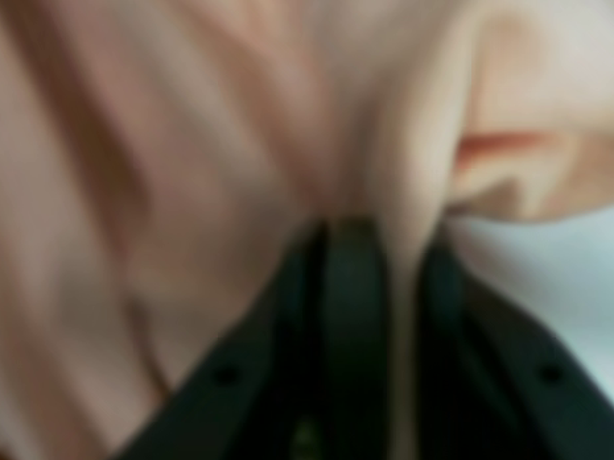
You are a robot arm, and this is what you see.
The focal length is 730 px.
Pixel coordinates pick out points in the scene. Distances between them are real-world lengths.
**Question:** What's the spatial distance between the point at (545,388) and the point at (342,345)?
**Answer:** ~1.1 in

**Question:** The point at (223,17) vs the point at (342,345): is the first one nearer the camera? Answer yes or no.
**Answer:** no

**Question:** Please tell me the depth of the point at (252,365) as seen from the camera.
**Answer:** Roughly 3.4 in.

